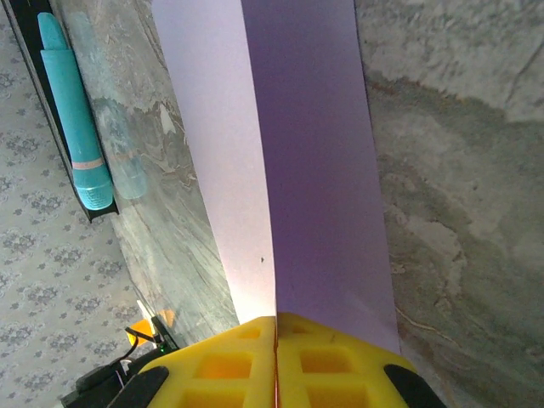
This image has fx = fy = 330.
The camera sees the teal pen @ <76, 119> at a depth of 40 centimeters.
Comparing the surface at <36, 346> and the surface at <450, 244>, the more distant object is the surface at <36, 346>.
Seen from the camera, the surface at <135, 286> lies at a depth of 71 centimeters.
In camera coordinates, the surface at <411, 334> has a depth of 9 centimeters.
The surface at <37, 388> sits 68 centimeters from the camera.
The camera's distance to the surface at <150, 159> comes out to 25 centimeters.
